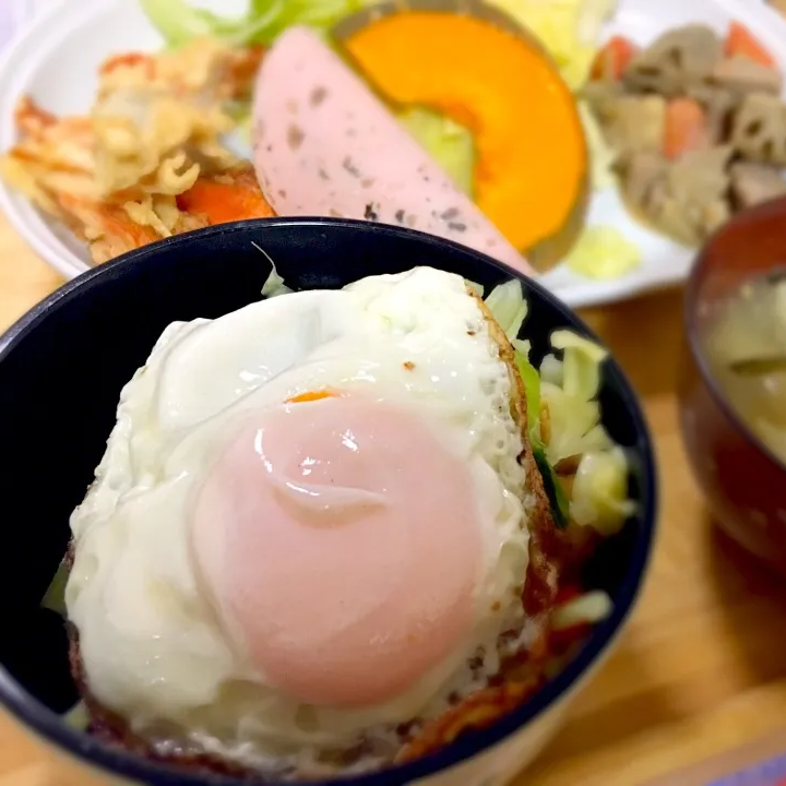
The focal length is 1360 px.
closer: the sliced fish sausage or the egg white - the egg white
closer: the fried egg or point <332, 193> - the fried egg
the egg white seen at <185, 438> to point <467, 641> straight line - 5.9 cm
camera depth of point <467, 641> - 22.2 cm
